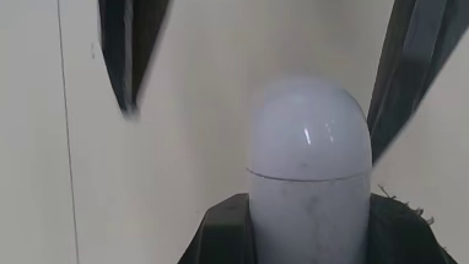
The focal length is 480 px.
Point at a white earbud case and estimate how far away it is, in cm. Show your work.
Location: (308, 194)
Edges: (249, 200), (368, 200)
Apparent size = 368 - 249 = 119 px
Real size ≈ 2.0 cm
Depth = focal length * real size / apparent size = 480 * 2.0 / 119 = 8.1 cm
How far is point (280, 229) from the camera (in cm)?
7.7
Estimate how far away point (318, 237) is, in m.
0.075
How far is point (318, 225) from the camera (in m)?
0.075
